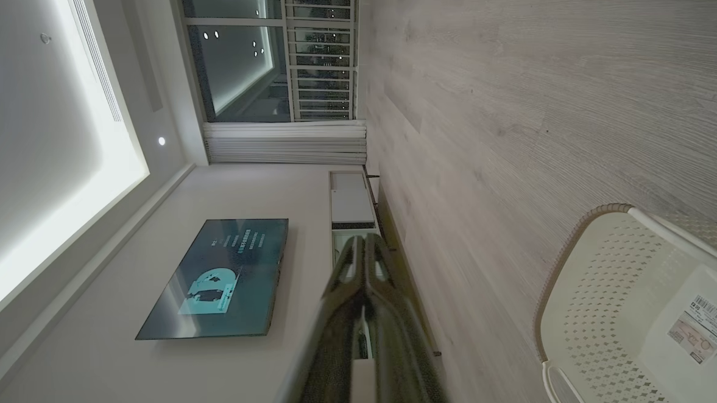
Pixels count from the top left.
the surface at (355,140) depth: 402.8 centimeters
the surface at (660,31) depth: 42.1 centimeters
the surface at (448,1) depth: 123.2 centimeters
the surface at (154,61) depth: 362.2 centimeters
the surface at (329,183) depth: 276.9 centimeters
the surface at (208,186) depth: 352.7 centimeters
